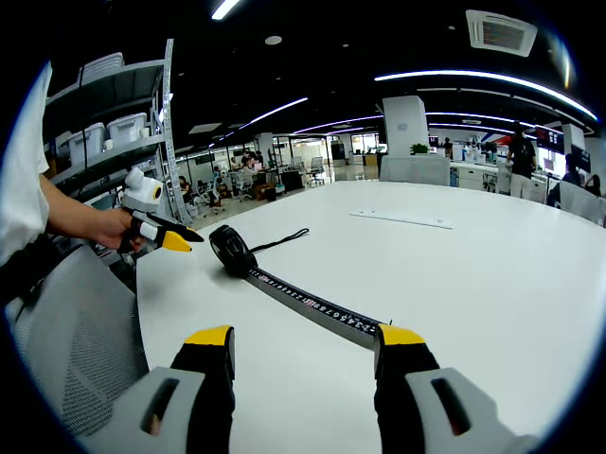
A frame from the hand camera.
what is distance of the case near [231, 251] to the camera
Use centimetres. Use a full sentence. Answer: The estimated depth of the case near [231, 251] from the camera is 31.8 centimetres.
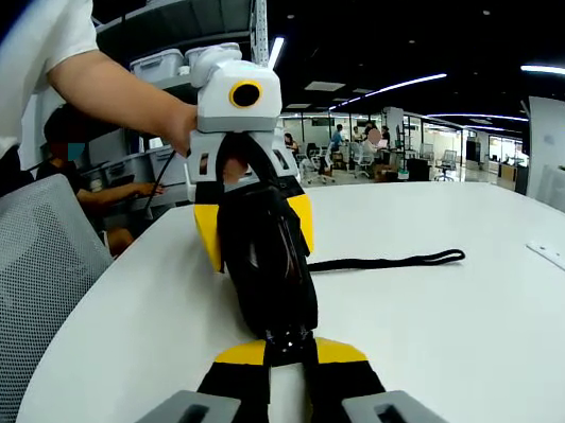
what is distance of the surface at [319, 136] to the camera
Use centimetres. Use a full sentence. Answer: The estimated depth of the surface at [319, 136] from the camera is 556.1 centimetres.
